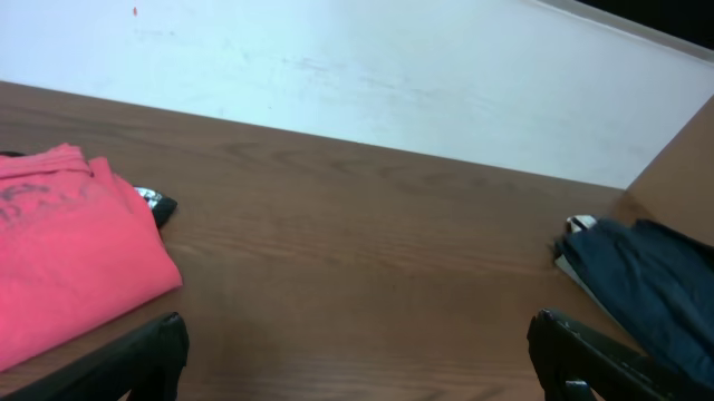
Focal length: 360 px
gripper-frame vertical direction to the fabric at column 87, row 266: down
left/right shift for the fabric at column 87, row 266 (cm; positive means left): +27
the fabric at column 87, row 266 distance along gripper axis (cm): 22
